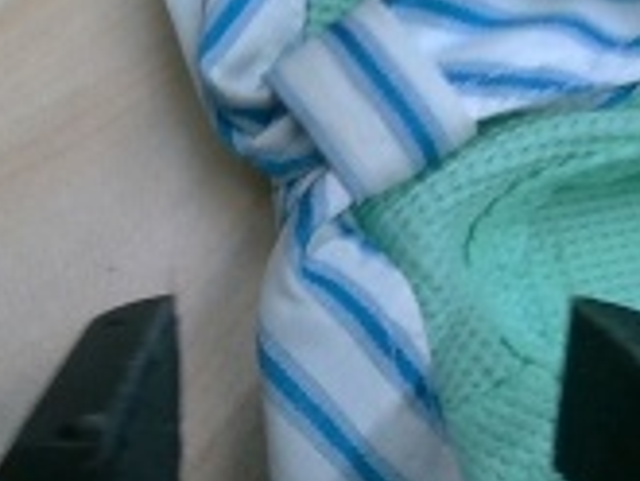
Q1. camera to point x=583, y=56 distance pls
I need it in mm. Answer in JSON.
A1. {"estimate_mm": 121}

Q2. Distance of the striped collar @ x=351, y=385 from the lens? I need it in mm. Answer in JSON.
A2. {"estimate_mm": 96}

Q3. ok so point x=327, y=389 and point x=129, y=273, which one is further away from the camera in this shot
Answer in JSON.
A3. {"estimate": "point x=129, y=273"}

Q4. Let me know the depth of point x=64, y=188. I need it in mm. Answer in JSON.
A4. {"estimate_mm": 139}

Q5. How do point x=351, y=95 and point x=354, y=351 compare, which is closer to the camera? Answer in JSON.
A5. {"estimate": "point x=354, y=351"}

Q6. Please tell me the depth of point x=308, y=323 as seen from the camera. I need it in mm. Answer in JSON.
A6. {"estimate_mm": 98}

